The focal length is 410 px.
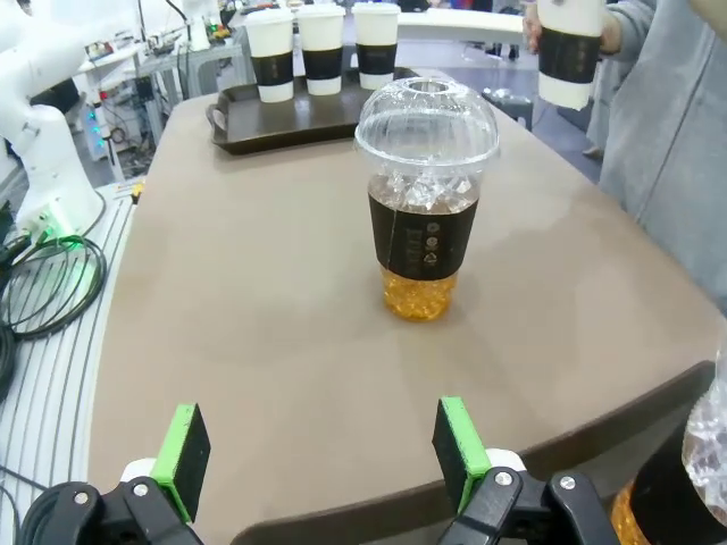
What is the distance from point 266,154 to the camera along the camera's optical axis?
54.7cm

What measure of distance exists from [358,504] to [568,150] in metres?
2.944

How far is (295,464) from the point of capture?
0.242 meters

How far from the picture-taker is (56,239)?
2.015 ft

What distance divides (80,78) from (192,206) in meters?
2.950

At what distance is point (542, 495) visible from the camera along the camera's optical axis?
0.085 metres

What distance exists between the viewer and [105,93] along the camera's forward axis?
2.346m

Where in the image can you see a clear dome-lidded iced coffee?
(428, 217)

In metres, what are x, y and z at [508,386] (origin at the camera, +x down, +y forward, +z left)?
(0.075, 0.281, -0.105)

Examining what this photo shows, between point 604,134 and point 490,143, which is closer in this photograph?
point 490,143

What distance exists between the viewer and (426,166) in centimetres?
21.4

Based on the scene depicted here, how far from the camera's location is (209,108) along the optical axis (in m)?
0.614

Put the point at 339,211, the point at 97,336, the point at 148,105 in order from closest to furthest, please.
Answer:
the point at 339,211, the point at 97,336, the point at 148,105

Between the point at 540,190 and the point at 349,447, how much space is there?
0.390m

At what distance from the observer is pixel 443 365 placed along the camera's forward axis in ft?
0.975

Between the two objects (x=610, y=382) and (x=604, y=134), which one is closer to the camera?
(x=610, y=382)

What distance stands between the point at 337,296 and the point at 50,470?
0.404 meters

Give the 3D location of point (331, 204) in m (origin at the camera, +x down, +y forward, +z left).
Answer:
(-0.087, 0.451, 0.036)
